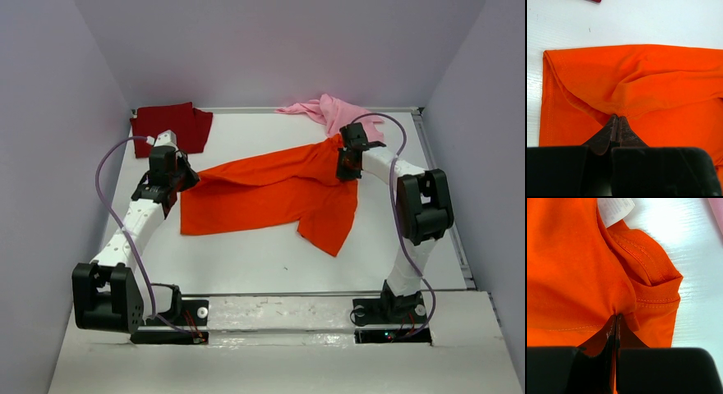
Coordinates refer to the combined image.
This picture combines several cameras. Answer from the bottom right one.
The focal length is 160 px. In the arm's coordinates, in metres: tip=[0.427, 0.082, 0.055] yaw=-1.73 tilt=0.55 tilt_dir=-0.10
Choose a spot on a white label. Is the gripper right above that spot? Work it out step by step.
White label: pixel (614, 210)
Going straight down, the gripper lands at: (619, 310)
Offset right in the picture ≈ -0.001 m
Offset up in the picture ≈ 0.091 m
Picture right, in the arm's axes = (cos(yaw), sin(yaw)) = (cos(-1.73), sin(-1.73)) = (-0.159, -0.987)
Picture up, in the arm's axes = (-sin(yaw), cos(yaw)) = (0.987, -0.159)
Move = offset right * picture right + offset up * picture up = -0.001 * (-0.159, -0.987) + 0.091 * (0.987, -0.159) = (0.090, -0.013) m
Target = tip + move = (0.427, 0.082) + (0.090, -0.013) = (0.517, 0.069) m
Distance to move = sqrt(0.090^2 + (-0.013)^2) = 0.091 m
Lined up (within 0.02 m)? 0.091 >= 0.02, so no
